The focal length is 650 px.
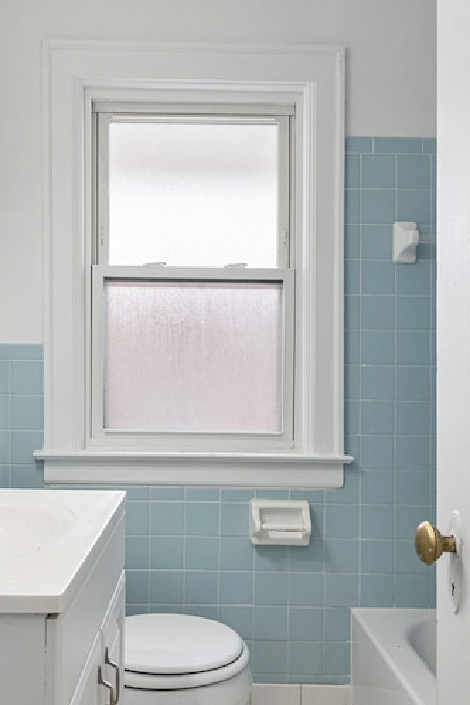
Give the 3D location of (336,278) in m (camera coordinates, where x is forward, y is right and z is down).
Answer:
(2.15, 0.33, -0.24)

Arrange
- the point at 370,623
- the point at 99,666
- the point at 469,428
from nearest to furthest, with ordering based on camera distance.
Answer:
the point at 469,428, the point at 99,666, the point at 370,623

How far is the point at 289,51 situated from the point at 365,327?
0.92m

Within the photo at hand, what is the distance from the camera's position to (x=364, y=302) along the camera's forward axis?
2173mm

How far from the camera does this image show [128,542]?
6.71ft

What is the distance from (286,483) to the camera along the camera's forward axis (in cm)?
210

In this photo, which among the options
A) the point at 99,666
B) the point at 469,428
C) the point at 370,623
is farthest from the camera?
the point at 370,623

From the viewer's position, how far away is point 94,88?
2.17 meters

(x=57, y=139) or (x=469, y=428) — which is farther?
(x=57, y=139)

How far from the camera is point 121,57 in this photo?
2.12m

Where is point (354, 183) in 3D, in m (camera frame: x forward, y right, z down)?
(2.18, 0.39, -0.55)

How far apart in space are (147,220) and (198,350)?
0.48 m

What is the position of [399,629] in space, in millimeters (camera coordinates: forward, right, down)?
(1970, 503, 853)

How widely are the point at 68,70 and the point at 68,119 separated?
6.0 inches

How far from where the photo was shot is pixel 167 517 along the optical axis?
2072mm

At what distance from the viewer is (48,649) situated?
73 cm

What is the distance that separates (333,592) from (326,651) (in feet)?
0.64

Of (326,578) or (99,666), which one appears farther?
(326,578)

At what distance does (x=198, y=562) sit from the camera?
207 centimetres

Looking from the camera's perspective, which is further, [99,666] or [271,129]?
[271,129]

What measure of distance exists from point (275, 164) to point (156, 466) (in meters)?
1.10

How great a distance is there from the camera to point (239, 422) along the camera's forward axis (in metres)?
2.20

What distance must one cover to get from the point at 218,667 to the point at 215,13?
6.41 ft
